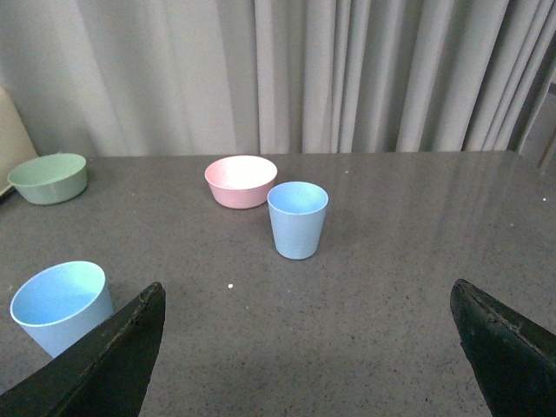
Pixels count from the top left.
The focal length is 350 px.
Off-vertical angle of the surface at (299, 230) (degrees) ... 7
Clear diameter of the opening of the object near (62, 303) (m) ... 0.071
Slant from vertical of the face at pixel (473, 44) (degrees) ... 7
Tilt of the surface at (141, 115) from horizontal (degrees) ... 88
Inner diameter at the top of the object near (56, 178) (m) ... 0.112
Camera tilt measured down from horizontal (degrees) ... 33
